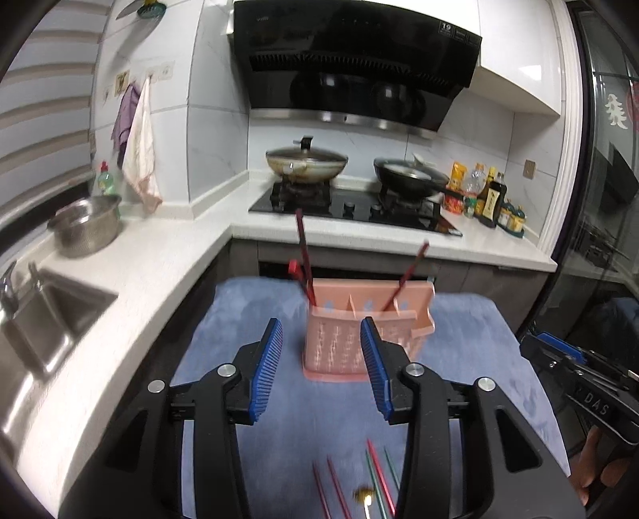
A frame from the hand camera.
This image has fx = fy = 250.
> Which is closer to the camera if you compare pixel <199, 181> and pixel <242, 359>?
Pixel <242, 359>.
> Which is closer to the camera if you compare pixel <202, 177> and pixel <408, 327>?
Pixel <408, 327>.
> Which is closer to the camera if you compare pixel <465, 183> and pixel <220, 133>?
Pixel <220, 133>.
